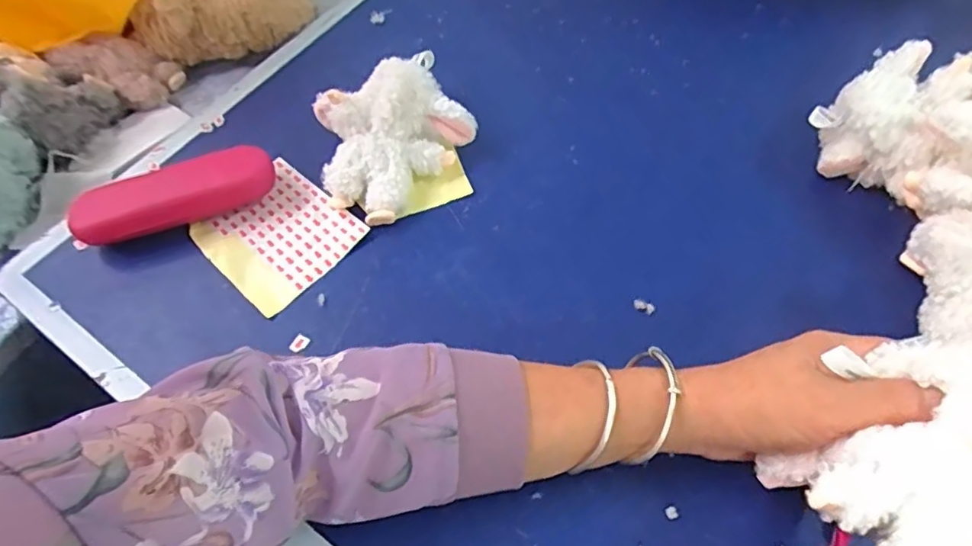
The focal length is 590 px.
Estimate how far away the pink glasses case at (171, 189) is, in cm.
46.2
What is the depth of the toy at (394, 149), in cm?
48.3
